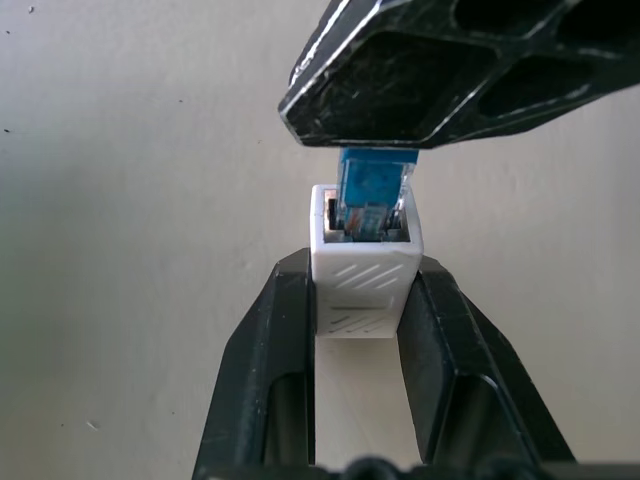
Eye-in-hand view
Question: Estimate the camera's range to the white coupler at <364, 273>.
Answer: 3.1 inches

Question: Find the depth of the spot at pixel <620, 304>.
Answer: 4.3 inches

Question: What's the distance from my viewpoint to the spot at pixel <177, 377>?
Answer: 3.7 inches

